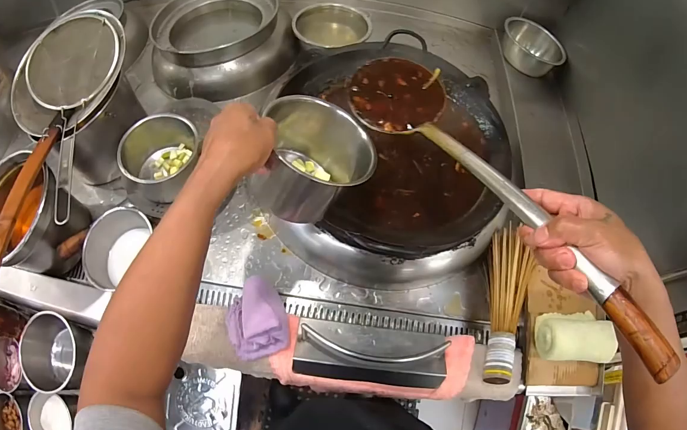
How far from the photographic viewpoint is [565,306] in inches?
24.59

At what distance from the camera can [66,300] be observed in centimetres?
56.3

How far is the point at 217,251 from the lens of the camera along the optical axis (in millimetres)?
678

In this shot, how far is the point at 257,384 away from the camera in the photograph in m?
1.151

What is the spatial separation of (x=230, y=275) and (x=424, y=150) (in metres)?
0.424

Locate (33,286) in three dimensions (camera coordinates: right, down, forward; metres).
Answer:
(-0.645, 0.121, 0.553)

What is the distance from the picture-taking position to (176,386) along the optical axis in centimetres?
87.3

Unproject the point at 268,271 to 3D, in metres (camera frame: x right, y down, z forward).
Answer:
(-0.141, 0.105, 0.671)

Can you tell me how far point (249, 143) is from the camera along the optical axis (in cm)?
35.4

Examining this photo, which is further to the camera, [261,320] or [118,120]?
[118,120]

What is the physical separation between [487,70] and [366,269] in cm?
68.0

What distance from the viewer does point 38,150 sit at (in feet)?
1.583

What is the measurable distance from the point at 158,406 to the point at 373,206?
45.0 centimetres

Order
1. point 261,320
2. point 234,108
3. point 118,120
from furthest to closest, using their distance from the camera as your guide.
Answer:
point 118,120 → point 261,320 → point 234,108

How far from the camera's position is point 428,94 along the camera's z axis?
1.558 ft

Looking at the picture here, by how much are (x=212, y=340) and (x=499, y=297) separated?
507 mm

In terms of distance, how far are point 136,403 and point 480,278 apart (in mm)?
649

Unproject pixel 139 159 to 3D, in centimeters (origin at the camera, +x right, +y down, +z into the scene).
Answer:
(-41.3, -12.8, 66.7)

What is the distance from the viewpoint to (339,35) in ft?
2.954

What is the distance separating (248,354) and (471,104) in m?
0.638

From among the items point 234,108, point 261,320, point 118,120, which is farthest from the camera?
point 118,120

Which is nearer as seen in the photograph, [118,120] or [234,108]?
[234,108]
